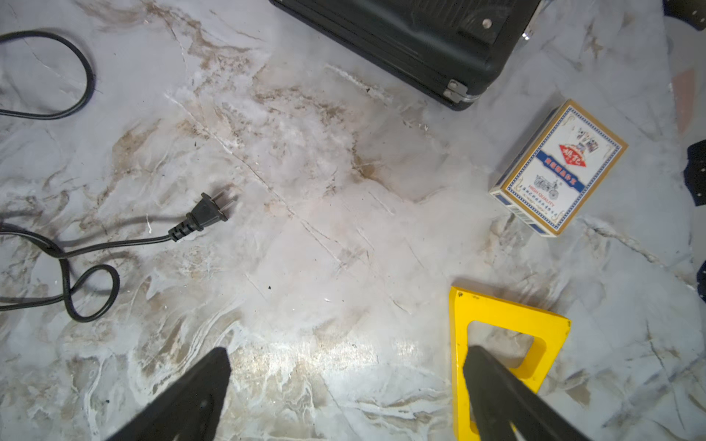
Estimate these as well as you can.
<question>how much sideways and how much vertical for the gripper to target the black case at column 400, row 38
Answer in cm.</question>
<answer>right: 3.7 cm, up: 11.7 cm</answer>
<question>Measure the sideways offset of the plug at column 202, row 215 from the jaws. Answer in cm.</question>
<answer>left: 13.2 cm</answer>
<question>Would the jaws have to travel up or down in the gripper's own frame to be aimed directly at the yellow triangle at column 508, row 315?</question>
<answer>down</answer>
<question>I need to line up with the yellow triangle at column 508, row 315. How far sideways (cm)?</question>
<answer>right: 13.1 cm</answer>
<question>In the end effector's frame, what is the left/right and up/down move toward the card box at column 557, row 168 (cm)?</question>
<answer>right: 16.8 cm, up: 3.3 cm</answer>
